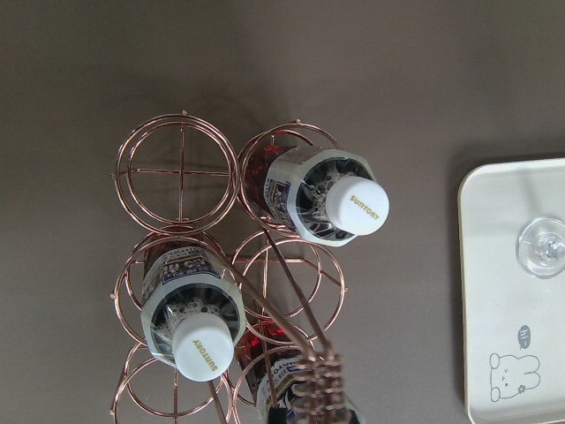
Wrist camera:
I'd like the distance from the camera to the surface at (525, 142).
Depth: 454 mm.
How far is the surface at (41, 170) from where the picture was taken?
The camera is 400 mm from the surface at (41, 170).
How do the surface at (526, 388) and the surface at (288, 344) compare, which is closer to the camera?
The surface at (288, 344) is closer.
